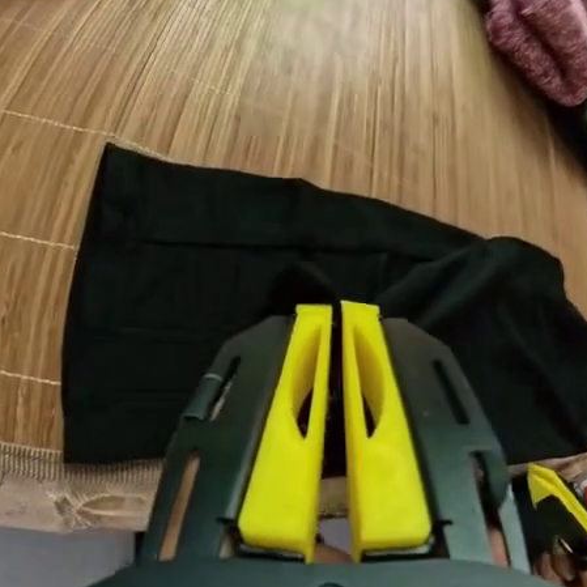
What distance is pixel <354, 242> from the camera at? (in meters) Round it.

0.28

In this picture, how far from the camera is pixel <459, 327>? (in meters) Round it.

0.33

What depth would a depth sensor at the camera report for pixel <184, 252>? (in meters) Round it.

0.21

What's the z-distance of pixel <351, 29> from the camera? (in meters) Round it.

0.33

